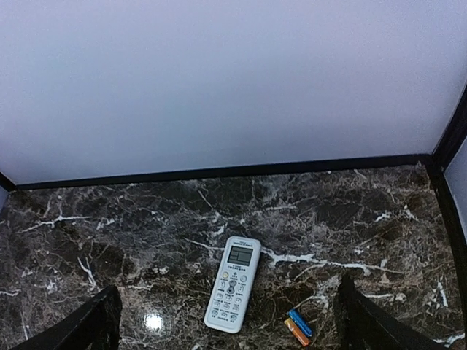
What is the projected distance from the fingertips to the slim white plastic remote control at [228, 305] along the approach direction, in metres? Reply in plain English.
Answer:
Along the tool axis, the slim white plastic remote control at [228, 305] sits beyond the tool tip by 0.127 m.
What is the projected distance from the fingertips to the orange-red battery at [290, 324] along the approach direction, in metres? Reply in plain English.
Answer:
Along the tool axis, the orange-red battery at [290, 324] sits beyond the tool tip by 0.099 m.
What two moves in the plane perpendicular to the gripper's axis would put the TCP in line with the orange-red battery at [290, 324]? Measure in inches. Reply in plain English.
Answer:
The alignment correction needed for the orange-red battery at [290, 324] in the tool frame is 3.1 in to the right and 7.7 in down.
